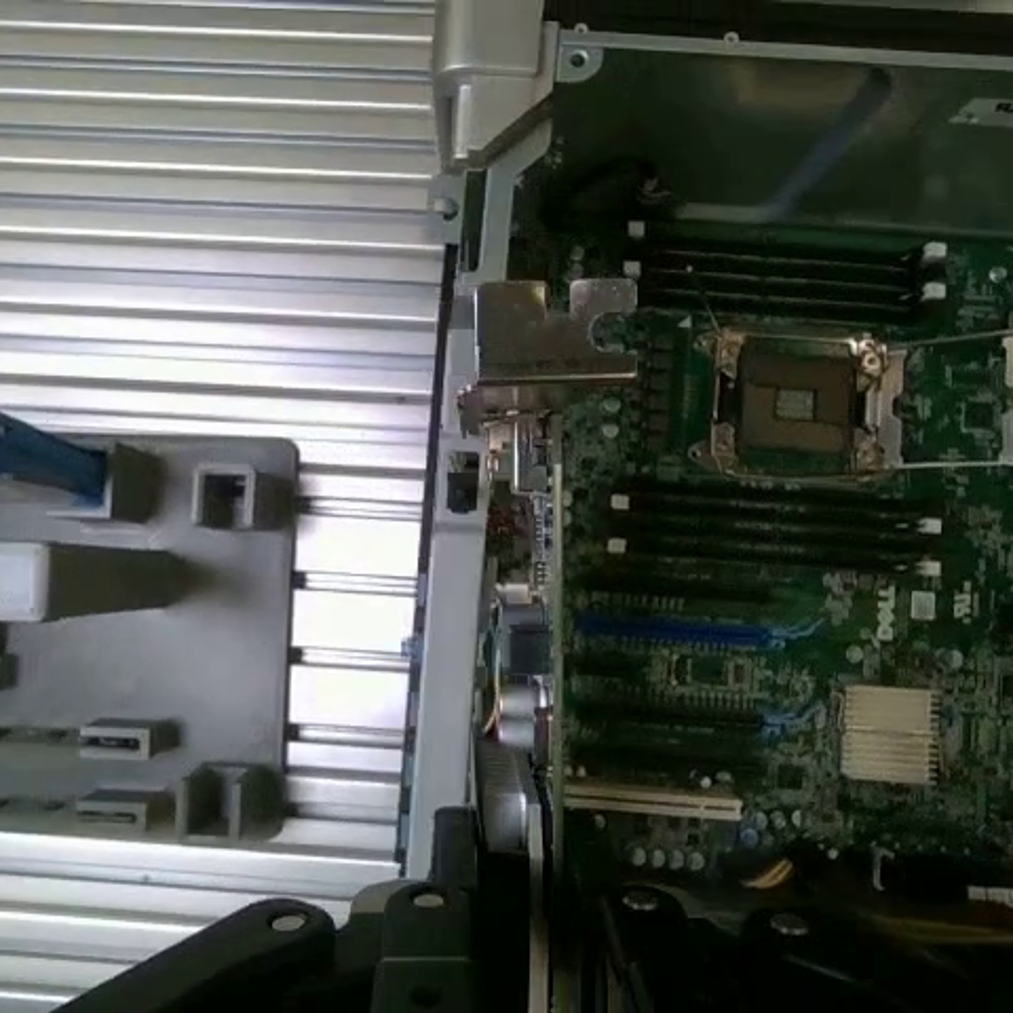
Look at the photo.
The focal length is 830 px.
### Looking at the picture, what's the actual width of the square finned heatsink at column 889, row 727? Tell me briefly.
Looks like 0.05 meters.

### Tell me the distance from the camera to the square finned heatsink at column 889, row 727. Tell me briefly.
Depth: 0.39 meters.

